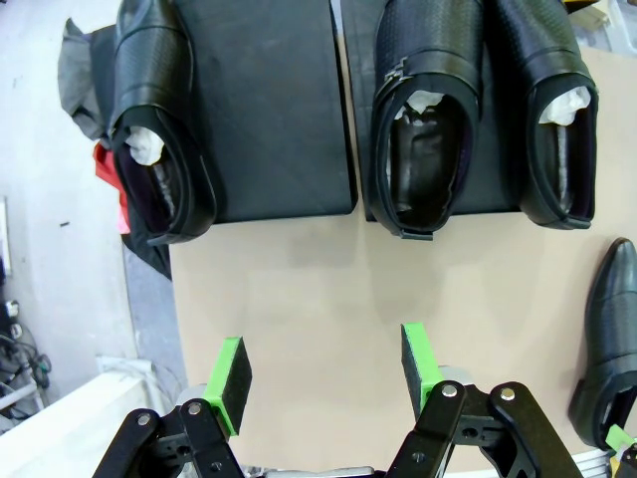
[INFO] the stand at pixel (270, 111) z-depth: 329 millimetres.
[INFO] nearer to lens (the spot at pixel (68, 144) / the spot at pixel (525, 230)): The spot at pixel (525, 230).
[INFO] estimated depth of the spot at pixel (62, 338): 1665 millimetres.
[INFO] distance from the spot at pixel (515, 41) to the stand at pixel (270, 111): 230 millimetres.
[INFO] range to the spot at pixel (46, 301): 1655 millimetres.
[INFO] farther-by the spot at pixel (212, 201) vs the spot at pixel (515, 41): 110 millimetres.
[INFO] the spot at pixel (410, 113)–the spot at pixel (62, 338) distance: 2196 millimetres.
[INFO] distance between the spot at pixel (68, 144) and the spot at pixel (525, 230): 1984 millimetres.
